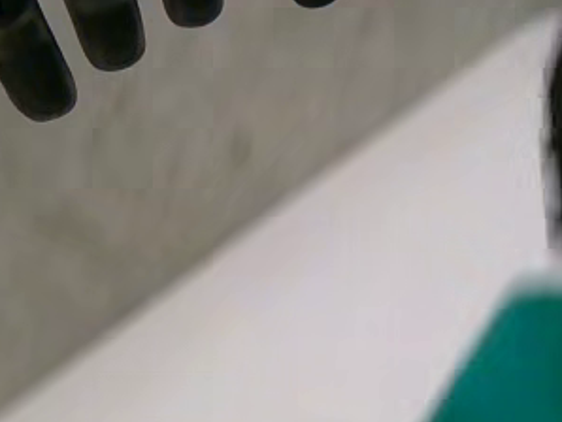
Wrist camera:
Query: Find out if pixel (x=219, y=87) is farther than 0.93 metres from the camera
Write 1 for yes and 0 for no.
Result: 0
